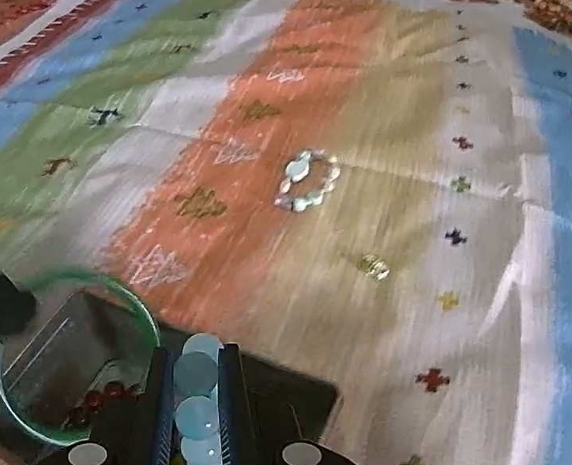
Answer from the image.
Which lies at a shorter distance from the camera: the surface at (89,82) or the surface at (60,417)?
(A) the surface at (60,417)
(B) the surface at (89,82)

A

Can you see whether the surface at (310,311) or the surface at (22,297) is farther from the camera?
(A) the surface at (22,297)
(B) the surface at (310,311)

B

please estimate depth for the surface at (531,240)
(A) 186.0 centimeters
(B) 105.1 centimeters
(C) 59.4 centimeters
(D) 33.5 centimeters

D

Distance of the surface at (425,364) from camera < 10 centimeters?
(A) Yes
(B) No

B

